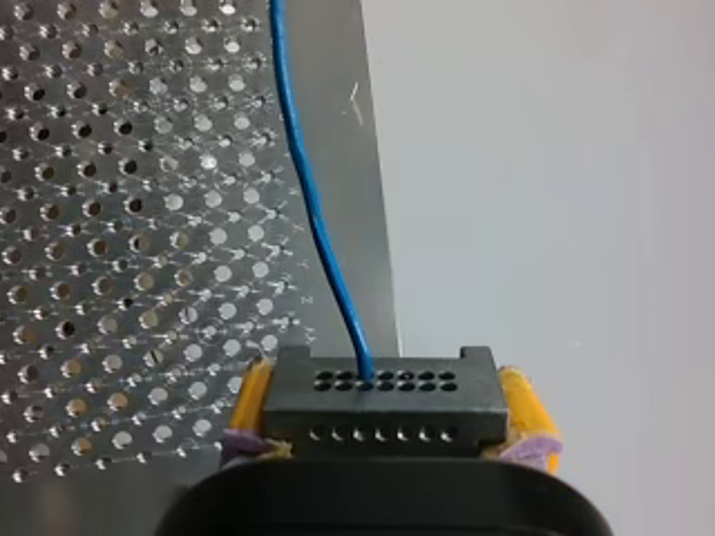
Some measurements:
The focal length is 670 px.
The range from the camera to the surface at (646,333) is 41.2 centimetres.
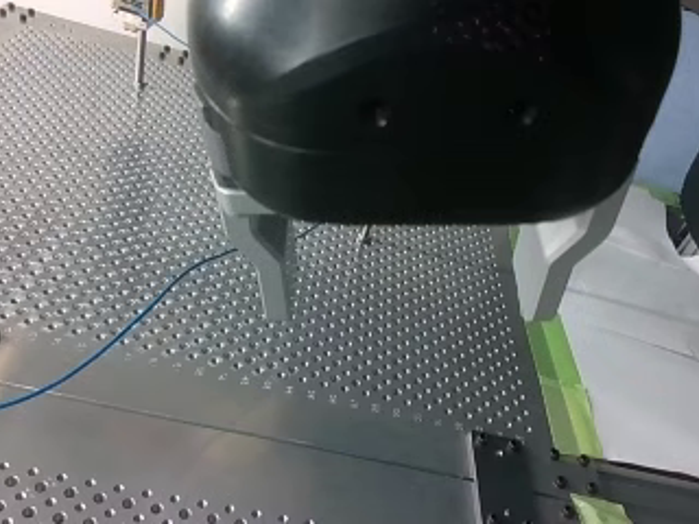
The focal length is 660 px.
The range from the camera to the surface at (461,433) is 59.9 centimetres.
